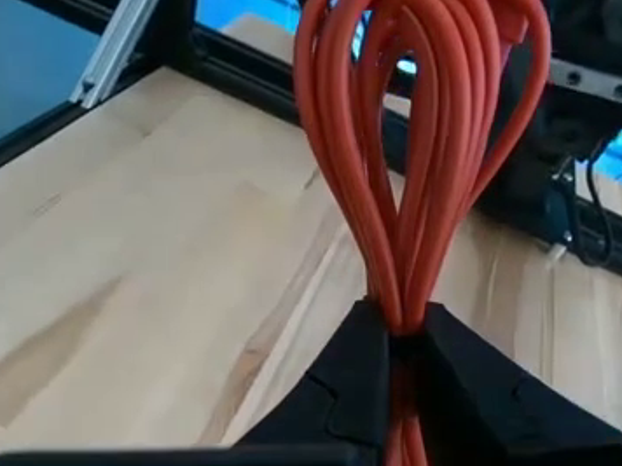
**Where along the depth axis is the surface at [56, 266], counting from the camera?**
The surface at [56, 266] sits about 36 cm away.

**Find the distance between the surface at [198, 435] and the camera.**
Roughly 30 cm from the viewpoint.

**From where this photo was taken, how far away is the surface at [565, 351]?**
Roughly 42 cm from the viewpoint.

**Depth reading at the surface at [545, 353]?**
About 41 cm from the camera.

